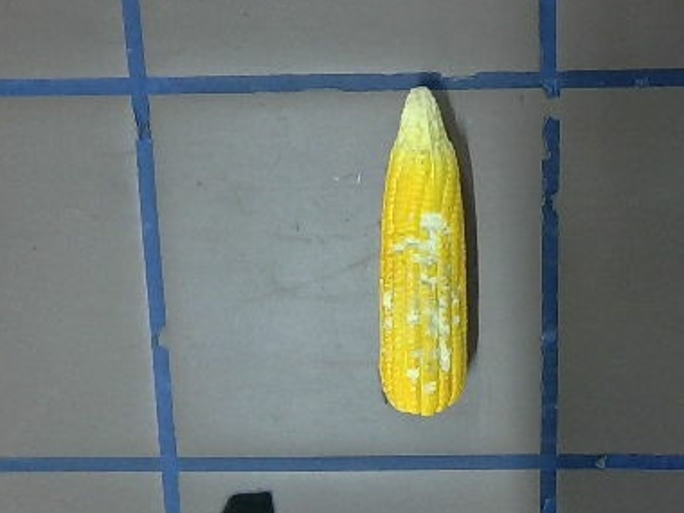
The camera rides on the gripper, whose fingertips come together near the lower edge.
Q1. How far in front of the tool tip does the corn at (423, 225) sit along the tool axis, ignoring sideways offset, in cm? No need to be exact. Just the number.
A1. 30

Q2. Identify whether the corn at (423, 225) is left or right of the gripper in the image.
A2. left

